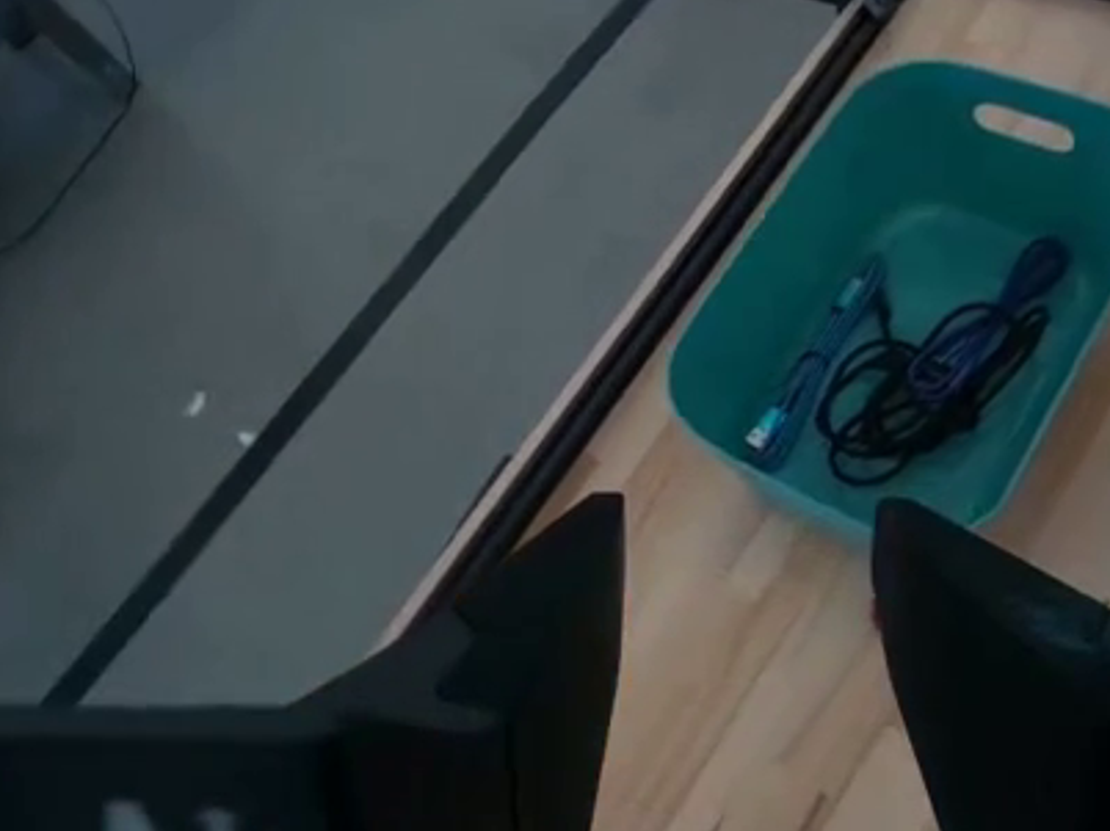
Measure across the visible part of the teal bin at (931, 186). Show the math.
True size ≈ 21.2 cm
Opposite edges: (767, 207), (1076, 374)
Size in pixels = √((1076 − 767)² + (374 − 207)²) = 351 px
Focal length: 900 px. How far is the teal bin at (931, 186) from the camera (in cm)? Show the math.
Distance from the camera = focal length × true size / size in pixels = 900 × 21.2 / 351 = 54.4 cm
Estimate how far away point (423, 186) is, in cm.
194.4
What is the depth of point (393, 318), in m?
1.795
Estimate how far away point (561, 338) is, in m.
1.671
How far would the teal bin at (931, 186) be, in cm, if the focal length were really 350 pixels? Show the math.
Distance from the camera = focal length × true size / size in pixels = 350 × 21.2 / 351 = 21.1 cm
